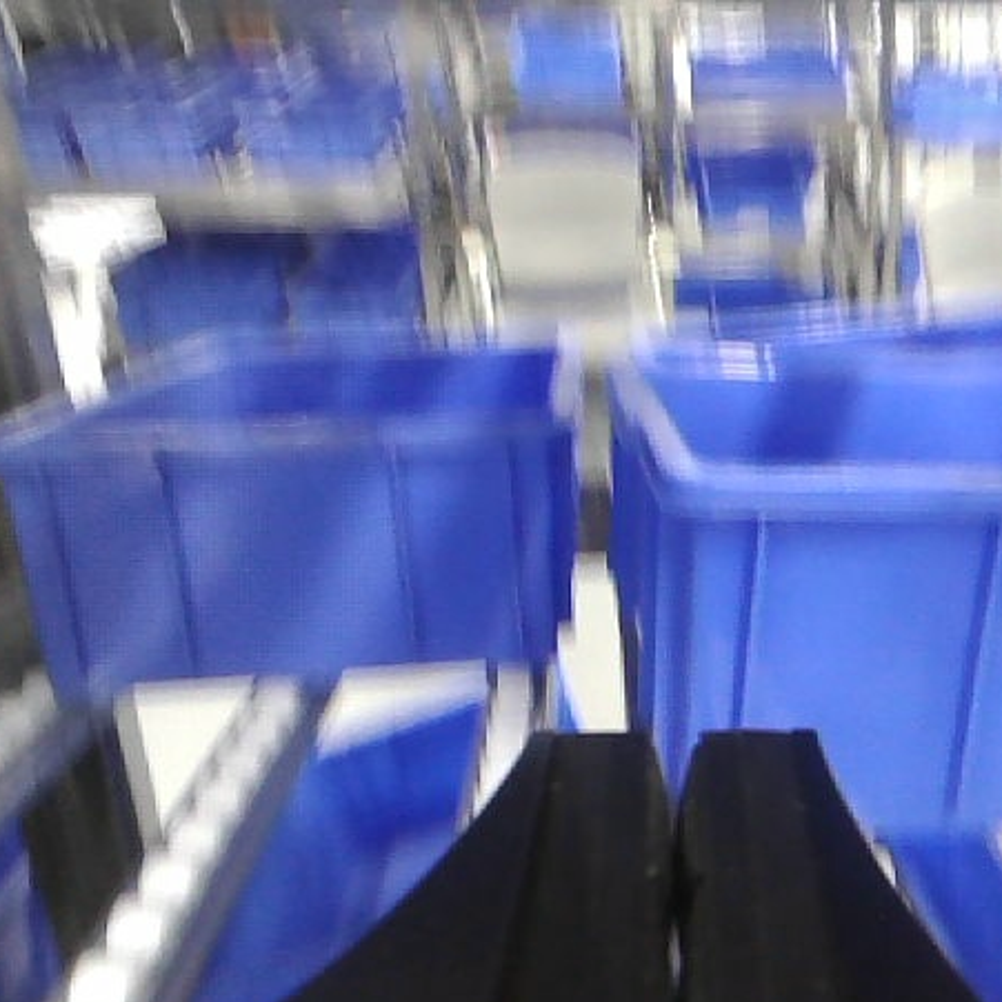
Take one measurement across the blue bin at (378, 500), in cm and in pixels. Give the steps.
Real size ≈ 31.7 cm
Edges: (19, 532), (572, 483)
Apparent size = √((572 - 19)² + (532 - 483)²) = 555 px
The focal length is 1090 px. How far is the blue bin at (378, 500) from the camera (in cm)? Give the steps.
Depth = focal length · real size / apparent size = 1090 · 31.7 / 555 = 62.3 cm
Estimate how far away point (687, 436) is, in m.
0.779
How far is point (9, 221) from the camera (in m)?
0.755
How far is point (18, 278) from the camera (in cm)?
75.8
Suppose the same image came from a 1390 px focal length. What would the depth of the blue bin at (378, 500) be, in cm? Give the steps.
Depth = focal length · real size / apparent size = 1390 · 31.7 / 555 = 79.4 cm
